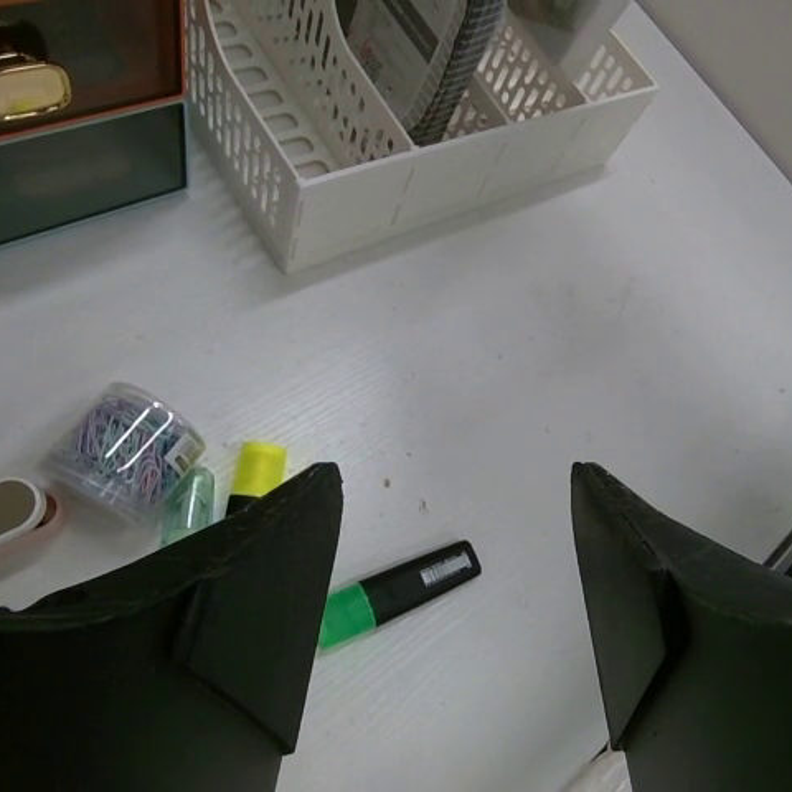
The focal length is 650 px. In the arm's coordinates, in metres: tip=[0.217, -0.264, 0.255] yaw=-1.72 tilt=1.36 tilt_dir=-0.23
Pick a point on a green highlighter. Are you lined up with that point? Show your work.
Green highlighter: pixel (398, 591)
Spot straight below the gripper: (316, 619)
Error right in the image ≈ 0.043 m
Error up in the image ≈ 0.016 m
Image right, in the arm's axes = (cos(yaw), sin(yaw)) = (cos(-1.72), sin(-1.72)) = (-0.149, -0.989)
Image up, in the arm's axes = (-sin(yaw), cos(yaw)) = (0.989, -0.149)
Move = error right × image right + error up × image up = 0.043 × (-0.149, -0.989) + 0.016 × (0.989, -0.149) = (0.009, -0.045) m
Goal = tip + move = (0.217, -0.264) + (0.009, -0.045) = (0.226, -0.309) m
Length of the move = √(0.009² + (-0.045)²) = 0.046 m
Lined up (within 0.02 m)? 0.046 ≥ 0.02, so no
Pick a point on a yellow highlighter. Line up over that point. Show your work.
Yellow highlighter: pixel (254, 471)
Spot straight below the gripper: (316, 619)
Error right in the image ≈ -0.044 m
Error up in the image ≈ 0.076 m
Image right, in the arm's axes = (cos(yaw), sin(yaw)) = (cos(-1.72), sin(-1.72)) = (-0.149, -0.989)
Image up, in the arm's axes = (-sin(yaw), cos(yaw)) = (0.989, -0.149)
Move = error right × image right + error up × image up = -0.044 × (-0.149, -0.989) + 0.076 × (0.989, -0.149) = (0.082, 0.032) m
Goal = tip + move = (0.217, -0.264) + (0.082, 0.032) = (0.299, -0.232) m
Length of the move = √(0.082² + 0.032²) = 0.088 m
Lined up before the move (within 0.02 m)? 0.088 ≥ 0.02, so no
